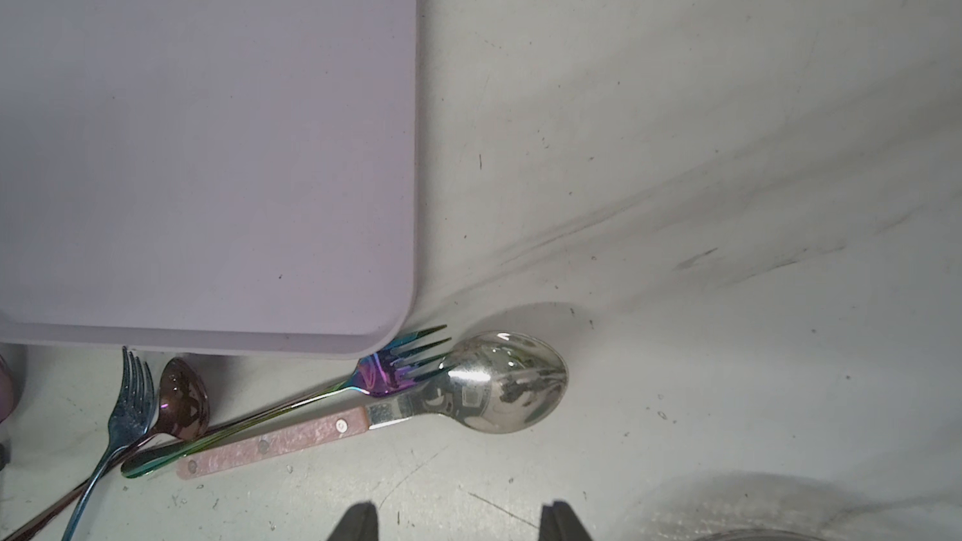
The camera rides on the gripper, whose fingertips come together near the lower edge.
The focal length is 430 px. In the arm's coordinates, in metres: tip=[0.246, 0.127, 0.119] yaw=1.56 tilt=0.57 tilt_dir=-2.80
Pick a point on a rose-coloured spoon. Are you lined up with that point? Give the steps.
Rose-coloured spoon: at (185, 398)
Where the gripper would land: (511, 426)
Offset right in the image: about -0.170 m
Offset up in the image: about 0.002 m
Image right, in the arm's axes = (cos(yaw), sin(yaw)) = (cos(1.56), sin(1.56)) = (0.011, 1.000)
Image up, in the arm's axes = (-sin(yaw), cos(yaw)) = (-1.000, 0.011)
Move = offset right * image right + offset up * image up = -0.170 * (0.011, 1.000) + 0.002 * (-1.000, 0.011) = (-0.004, -0.170) m
Target = tip + move = (0.246, 0.127) + (-0.004, -0.170) = (0.242, -0.043) m
Distance to move = sqrt((-0.004)^2 + (-0.170)^2) = 0.170 m
Lined up (within 0.02 m)? 0.170 >= 0.02, so no
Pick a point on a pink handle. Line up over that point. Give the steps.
Pink handle: at (501, 380)
Where the gripper would land: (511, 426)
Offset right in the image: about -0.004 m
Offset up in the image: about 0.018 m
Image right, in the arm's axes = (cos(yaw), sin(yaw)) = (cos(1.56), sin(1.56)) = (0.011, 1.000)
Image up, in the arm's axes = (-sin(yaw), cos(yaw)) = (-1.000, 0.011)
Move = offset right * image right + offset up * image up = -0.004 * (0.011, 1.000) + 0.018 * (-1.000, 0.011) = (-0.018, -0.004) m
Target = tip + move = (0.246, 0.127) + (-0.018, -0.004) = (0.228, 0.123) m
Distance to move = sqrt((-0.018)^2 + (-0.004)^2) = 0.018 m
Already lined up (within 0.02 m)? 0.018 < 0.02, so yes
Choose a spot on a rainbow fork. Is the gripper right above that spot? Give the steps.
Rainbow fork: at (394, 362)
Where the gripper would land: (511, 426)
Offset right in the image: about -0.058 m
Offset up in the image: about 0.021 m
Image right, in the arm's axes = (cos(yaw), sin(yaw)) = (cos(1.56), sin(1.56)) = (0.011, 1.000)
Image up, in the arm's axes = (-sin(yaw), cos(yaw)) = (-1.000, 0.011)
Move = offset right * image right + offset up * image up = -0.058 * (0.011, 1.000) + 0.021 * (-1.000, 0.011) = (-0.022, -0.058) m
Target = tip + move = (0.246, 0.127) + (-0.022, -0.058) = (0.224, 0.069) m
Distance to move = sqrt((-0.022)^2 + (-0.058)^2) = 0.062 m
Lined up (within 0.02 m)? 0.062 >= 0.02, so no
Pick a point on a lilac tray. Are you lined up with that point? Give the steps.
Lilac tray: at (194, 159)
Where the gripper would land: (511, 426)
Offset right in the image: about -0.174 m
Offset up in the image: about 0.120 m
Image right, in the arm's axes = (cos(yaw), sin(yaw)) = (cos(1.56), sin(1.56)) = (0.011, 1.000)
Image up, in the arm's axes = (-sin(yaw), cos(yaw)) = (-1.000, 0.011)
Move = offset right * image right + offset up * image up = -0.174 * (0.011, 1.000) + 0.120 * (-1.000, 0.011) = (-0.122, -0.173) m
Target = tip + move = (0.246, 0.127) + (-0.122, -0.173) = (0.124, -0.046) m
Distance to move = sqrt((-0.122)^2 + (-0.173)^2) = 0.212 m
Lined up (within 0.02 m)? 0.212 >= 0.02, so no
